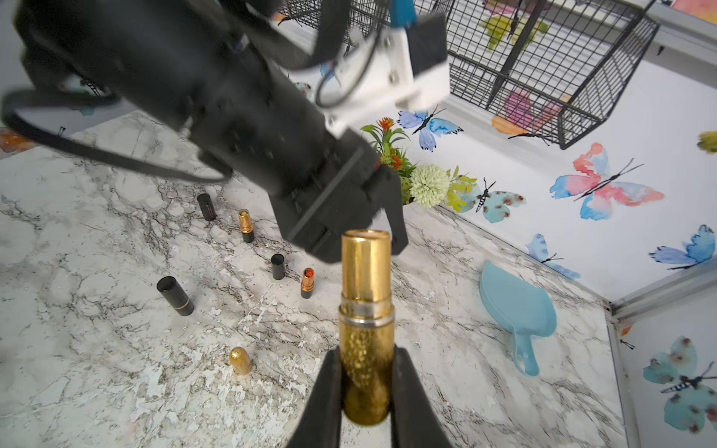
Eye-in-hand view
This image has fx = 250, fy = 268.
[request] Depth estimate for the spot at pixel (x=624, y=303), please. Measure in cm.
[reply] ~53.8 cm.
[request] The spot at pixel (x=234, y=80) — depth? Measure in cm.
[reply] ~9.4 cm.
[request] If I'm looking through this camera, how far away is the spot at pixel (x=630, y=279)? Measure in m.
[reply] ~0.518 m.
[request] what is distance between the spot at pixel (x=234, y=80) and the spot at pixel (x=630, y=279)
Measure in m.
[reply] ~0.758 m.
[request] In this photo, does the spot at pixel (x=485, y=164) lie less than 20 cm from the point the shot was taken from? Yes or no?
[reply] No.
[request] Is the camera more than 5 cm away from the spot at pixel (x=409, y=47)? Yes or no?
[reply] Yes.
